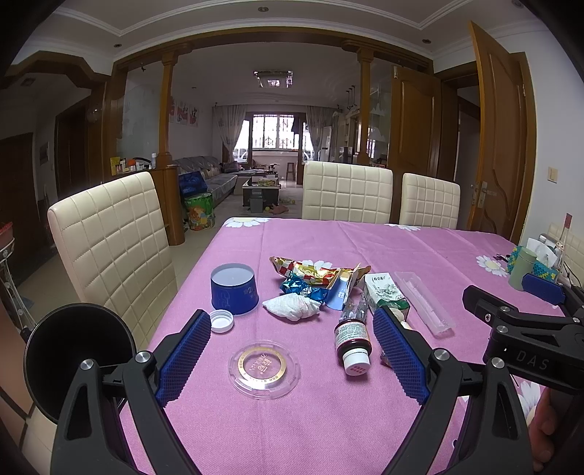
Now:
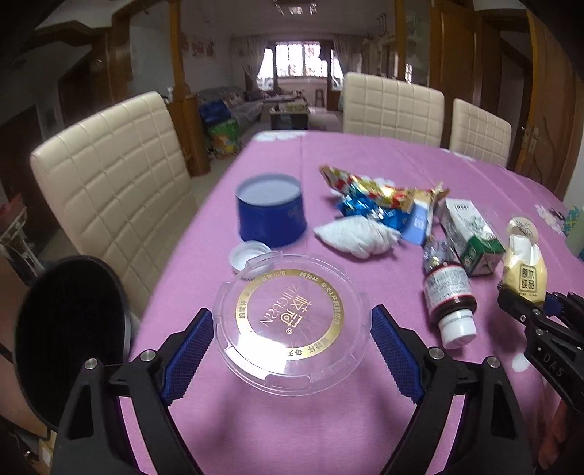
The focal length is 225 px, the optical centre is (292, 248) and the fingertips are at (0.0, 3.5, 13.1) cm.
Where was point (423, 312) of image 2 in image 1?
[335, 353]
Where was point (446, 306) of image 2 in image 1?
[345, 346]
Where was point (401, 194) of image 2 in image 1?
[331, 273]
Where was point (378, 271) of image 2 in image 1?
[305, 329]
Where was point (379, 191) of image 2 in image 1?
[315, 272]
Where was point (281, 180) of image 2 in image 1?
[242, 268]
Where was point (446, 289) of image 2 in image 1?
[344, 336]
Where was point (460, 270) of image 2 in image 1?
[357, 324]
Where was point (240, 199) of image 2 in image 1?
[213, 281]
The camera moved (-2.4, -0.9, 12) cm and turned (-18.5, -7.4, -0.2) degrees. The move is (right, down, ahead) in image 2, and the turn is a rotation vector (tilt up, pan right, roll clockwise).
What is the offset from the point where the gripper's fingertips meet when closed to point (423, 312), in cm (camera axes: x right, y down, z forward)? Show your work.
In image 1: (335, 353)
Lens distortion: too large to triangulate
Depth ≈ 17.3 cm
Right of the camera ≈ 11.9 cm
Down from the camera ≈ 5.7 cm
Offset = (right, down, depth) - fingertips = (11.9, 5.7, 17.3) - (0.0, 3.5, 13.1) = (11.9, 2.2, 4.2) cm
Between the fingers? no
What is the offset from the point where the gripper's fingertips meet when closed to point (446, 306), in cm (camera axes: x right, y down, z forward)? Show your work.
In image 1: (345, 346)
Lens distortion: too large to triangulate
Depth ≈ 14.0 cm
Right of the camera ≈ 12.0 cm
Down from the camera ≈ 4.5 cm
Offset = (right, down, depth) - fingertips = (12.0, 4.5, 14.0) - (0.0, 3.5, 13.1) = (12.0, 1.0, 0.9) cm
Between the fingers? no
